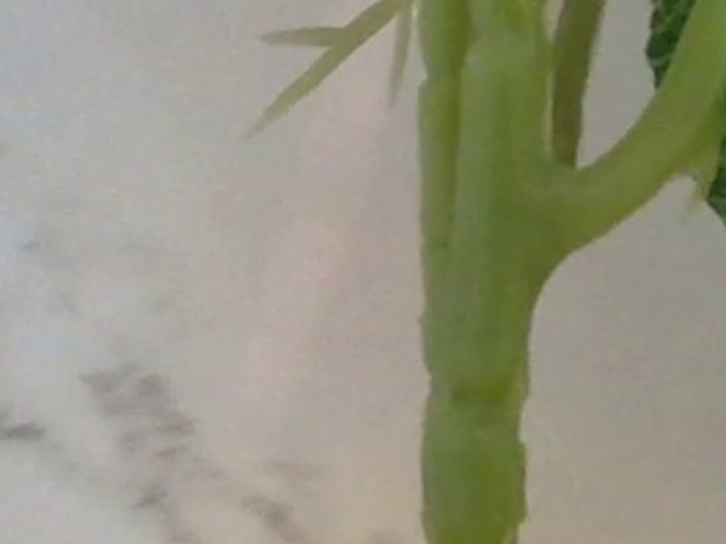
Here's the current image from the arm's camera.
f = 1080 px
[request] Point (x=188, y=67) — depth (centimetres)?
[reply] 9.6 cm
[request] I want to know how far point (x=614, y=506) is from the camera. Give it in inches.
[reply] 3.6 in
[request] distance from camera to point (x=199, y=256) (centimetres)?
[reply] 9.8 cm
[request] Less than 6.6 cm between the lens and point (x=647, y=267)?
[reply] no
